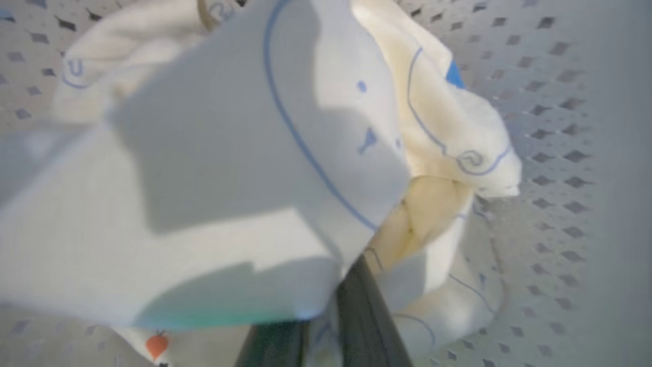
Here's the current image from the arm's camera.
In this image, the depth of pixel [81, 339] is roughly 14.3 centimeters.
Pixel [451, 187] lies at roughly 11.9 centimeters from the camera.
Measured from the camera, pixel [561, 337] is 10.2 centimeters away.
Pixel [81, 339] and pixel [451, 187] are 23.3 centimeters apart.
